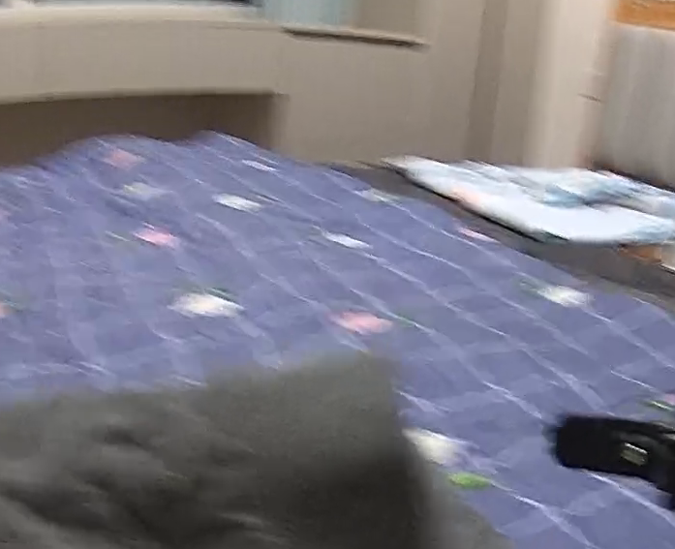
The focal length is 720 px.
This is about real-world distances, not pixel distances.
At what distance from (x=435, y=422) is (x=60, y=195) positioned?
844mm

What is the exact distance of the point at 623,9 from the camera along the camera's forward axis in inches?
75.55

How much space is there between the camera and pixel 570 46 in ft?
7.88

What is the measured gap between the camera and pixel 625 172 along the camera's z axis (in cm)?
192.4

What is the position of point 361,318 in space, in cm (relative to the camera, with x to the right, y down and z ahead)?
(2.1, 3.8, 62.1)

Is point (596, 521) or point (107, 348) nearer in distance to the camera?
point (596, 521)

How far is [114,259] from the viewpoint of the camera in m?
0.79

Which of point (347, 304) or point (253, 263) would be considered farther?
point (253, 263)

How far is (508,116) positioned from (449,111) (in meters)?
0.27

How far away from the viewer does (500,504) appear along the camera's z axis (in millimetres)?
368

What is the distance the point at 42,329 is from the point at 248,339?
183mm

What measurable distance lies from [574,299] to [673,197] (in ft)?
2.86

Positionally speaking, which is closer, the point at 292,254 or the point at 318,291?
the point at 318,291

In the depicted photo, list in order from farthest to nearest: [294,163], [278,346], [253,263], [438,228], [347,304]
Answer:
[294,163] → [438,228] → [253,263] → [347,304] → [278,346]

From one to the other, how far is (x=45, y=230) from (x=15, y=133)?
3.741 ft

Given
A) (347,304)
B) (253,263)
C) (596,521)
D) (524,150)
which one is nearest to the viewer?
(596,521)

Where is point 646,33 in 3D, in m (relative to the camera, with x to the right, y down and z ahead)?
(0.846, -0.710, 1.818)

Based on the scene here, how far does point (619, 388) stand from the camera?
0.53 metres

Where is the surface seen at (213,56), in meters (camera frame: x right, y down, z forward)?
(-0.344, -0.617, 1.933)

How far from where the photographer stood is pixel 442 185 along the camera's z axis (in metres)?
1.40

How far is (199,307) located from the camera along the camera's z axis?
66.0cm

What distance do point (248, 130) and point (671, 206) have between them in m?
1.26

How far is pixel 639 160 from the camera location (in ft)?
6.12
